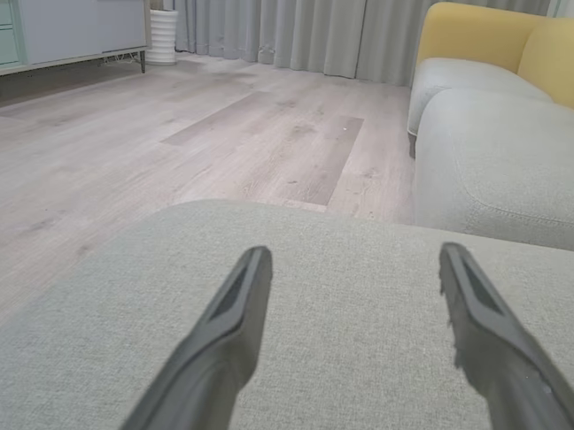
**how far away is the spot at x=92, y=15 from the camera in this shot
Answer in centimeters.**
239.5 cm.

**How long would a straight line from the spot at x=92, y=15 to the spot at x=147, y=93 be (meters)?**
Roughly 0.459 m in a straight line.

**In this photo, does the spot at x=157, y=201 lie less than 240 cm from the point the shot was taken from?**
Yes.

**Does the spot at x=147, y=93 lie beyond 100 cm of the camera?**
Yes.

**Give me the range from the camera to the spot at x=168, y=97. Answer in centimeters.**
I'd say 243.2 cm.

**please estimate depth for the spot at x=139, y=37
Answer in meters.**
I'd estimate 2.848 m.

